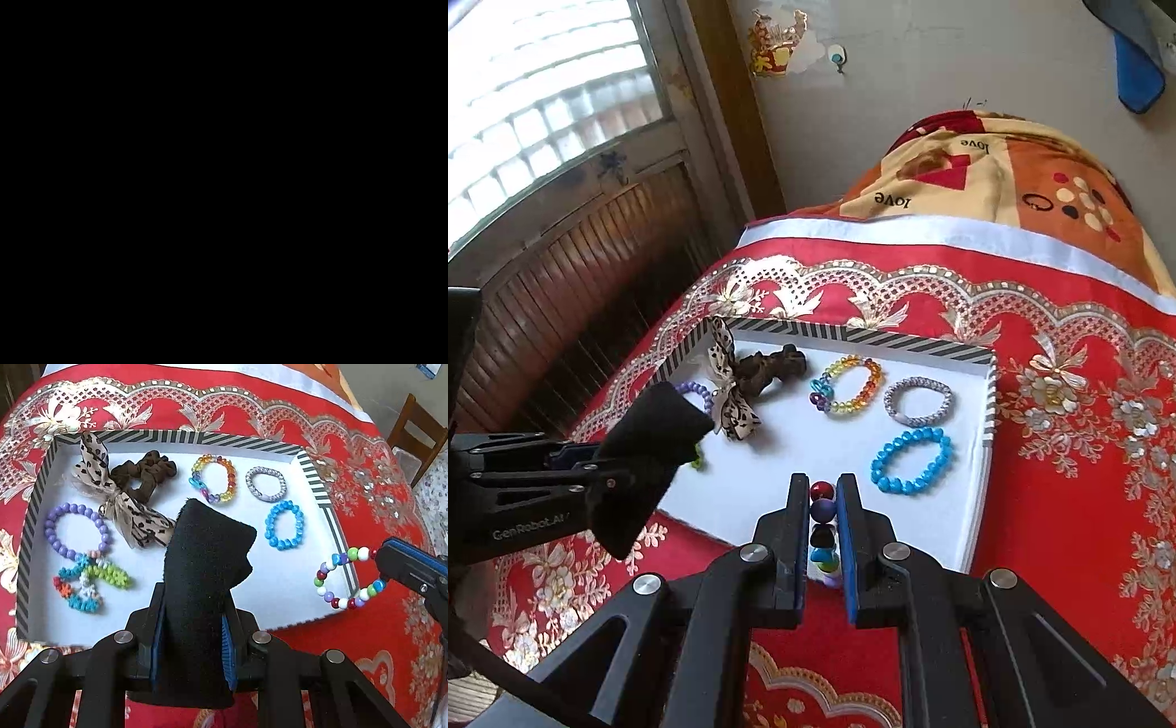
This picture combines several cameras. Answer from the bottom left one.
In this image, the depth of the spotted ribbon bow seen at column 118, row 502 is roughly 0.221m.
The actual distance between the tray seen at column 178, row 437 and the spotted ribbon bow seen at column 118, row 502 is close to 0.111m.
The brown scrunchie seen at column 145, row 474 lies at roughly 0.238m from the camera.
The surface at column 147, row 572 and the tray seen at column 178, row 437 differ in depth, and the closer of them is the surface at column 147, row 572.
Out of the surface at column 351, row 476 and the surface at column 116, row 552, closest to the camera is the surface at column 116, row 552.
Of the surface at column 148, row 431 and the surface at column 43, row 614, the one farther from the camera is the surface at column 148, row 431.
